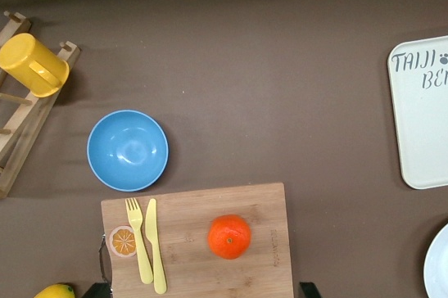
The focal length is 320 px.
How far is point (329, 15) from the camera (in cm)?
56.9
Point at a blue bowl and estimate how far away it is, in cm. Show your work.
Location: (127, 150)
Edges: (87, 150), (168, 150)
Span in the image = 168 - 87 = 81 px
Real span: about 13.3 cm
Depth = focal length * real span / span in the image = 320 * 13.3 / 81 = 52.5 cm
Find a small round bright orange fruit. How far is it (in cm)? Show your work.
Location: (228, 235)
Edges: (222, 257), (236, 215)
Span in the image = sqrt((236 - 222)^2 + (257 - 215)^2) = 44 px
Real span: about 7.3 cm
Depth = focal length * real span / span in the image = 320 * 7.3 / 44 = 53.1 cm
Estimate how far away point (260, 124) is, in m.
0.58
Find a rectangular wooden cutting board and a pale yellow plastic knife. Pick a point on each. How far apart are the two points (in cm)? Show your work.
Rectangular wooden cutting board: pixel (210, 286), depth: about 58.0 cm
Pale yellow plastic knife: pixel (151, 219), depth: about 57.0 cm
Gap in the image plane: about 16.4 cm
Depth gap = 58.0 - 57.0 = 1.0 cm
Straight-line distance = sqrt(gap in the image plane^2 + depth gap^2) = sqrt(16.4^2 + 1.0^2) = 16.4 cm
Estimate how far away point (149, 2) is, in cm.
56.7
